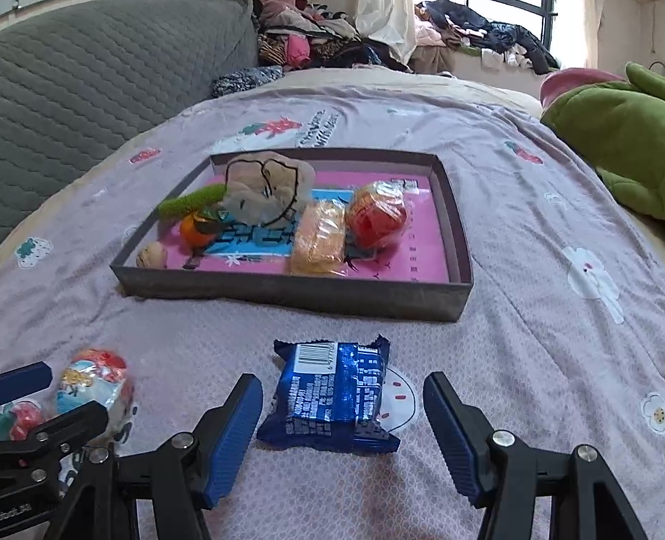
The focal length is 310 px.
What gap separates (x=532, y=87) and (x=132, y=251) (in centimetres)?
301.2

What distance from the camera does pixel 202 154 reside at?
45.8cm

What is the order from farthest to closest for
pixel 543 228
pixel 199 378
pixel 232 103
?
pixel 232 103, pixel 543 228, pixel 199 378

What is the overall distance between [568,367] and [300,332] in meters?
0.19

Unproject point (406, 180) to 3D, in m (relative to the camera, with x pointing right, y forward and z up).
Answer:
(0.086, 0.346, 0.107)

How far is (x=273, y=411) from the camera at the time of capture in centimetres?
13.9

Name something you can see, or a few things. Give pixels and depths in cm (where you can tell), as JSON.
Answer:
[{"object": "crumpled green fleece blanket", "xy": [657, 148]}, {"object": "bed", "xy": [522, 228], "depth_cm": 27.7}, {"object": "grey quilted headboard", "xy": [72, 94]}]

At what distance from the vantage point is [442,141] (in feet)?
1.45

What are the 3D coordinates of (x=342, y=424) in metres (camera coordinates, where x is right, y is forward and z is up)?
(0.004, 0.126, -0.070)

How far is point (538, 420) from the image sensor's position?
13.3cm

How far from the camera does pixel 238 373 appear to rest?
0.568 ft

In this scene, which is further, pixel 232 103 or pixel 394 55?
pixel 394 55

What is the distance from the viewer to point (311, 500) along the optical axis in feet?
0.38

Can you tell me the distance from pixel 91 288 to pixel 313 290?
0.758 feet

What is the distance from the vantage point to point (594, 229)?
0.903 ft

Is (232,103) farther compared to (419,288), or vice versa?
(232,103)

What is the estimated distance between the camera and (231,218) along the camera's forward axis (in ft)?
0.93

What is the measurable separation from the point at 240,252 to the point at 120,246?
0.15 m
